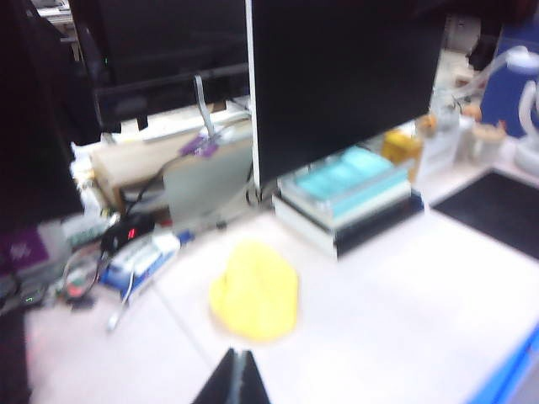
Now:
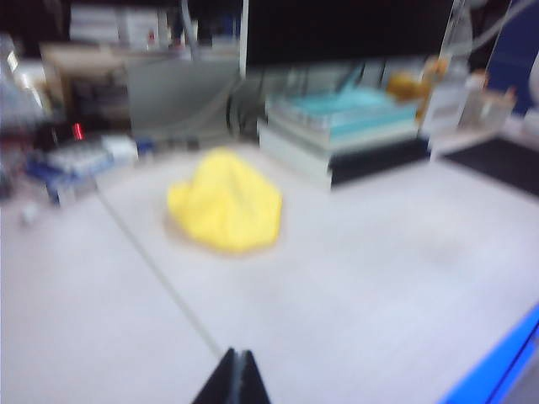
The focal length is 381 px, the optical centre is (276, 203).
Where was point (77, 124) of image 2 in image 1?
[132, 230]
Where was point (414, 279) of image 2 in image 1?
[403, 353]
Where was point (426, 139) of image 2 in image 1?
[420, 194]
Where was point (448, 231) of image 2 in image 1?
[434, 297]
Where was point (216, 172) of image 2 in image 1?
[244, 265]
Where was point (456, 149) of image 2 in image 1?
[449, 193]
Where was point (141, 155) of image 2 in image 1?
[182, 245]
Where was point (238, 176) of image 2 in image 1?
[261, 263]
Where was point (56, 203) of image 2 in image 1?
[126, 304]
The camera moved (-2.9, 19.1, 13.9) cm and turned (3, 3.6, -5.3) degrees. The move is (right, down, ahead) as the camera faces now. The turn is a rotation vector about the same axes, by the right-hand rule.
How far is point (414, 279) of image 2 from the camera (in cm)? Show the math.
Match in image 1: (403, 353)
Lens distortion: small
With the camera's turn undone = (403, 353) rotated by (-3, -3.6, 5.3) degrees = (364, 384)
Disparity in y = 384 - 279 = 105 px
Pixels from centre = 384 - 203 = 181 px
Depth = (focal length * move down - pixels from centre * move ahead) / disparity = (381 * 19.1 - 181 * 13.9) / 105 = (7277.1 - 2515.9) / 105 = 4761.2 / 105 = 45.3 cm
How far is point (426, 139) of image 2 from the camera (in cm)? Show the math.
Match in image 1: (420, 194)
Lens distortion: small
With the camera's turn undone = (420, 194) rotated by (-3, -3.6, 5.3) degrees = (393, 226)
Disparity in y = 226 - 139 = 87 px
Pixels from centre = 226 - 203 = 23 px
Depth = (focal length * move down - pixels from centre * move ahead) / disparity = (381 * 19.1 - 23 * 13.9) / 87 = (7277.1 - 319.7) / 87 = 6957.4 / 87 = 80.0 cm
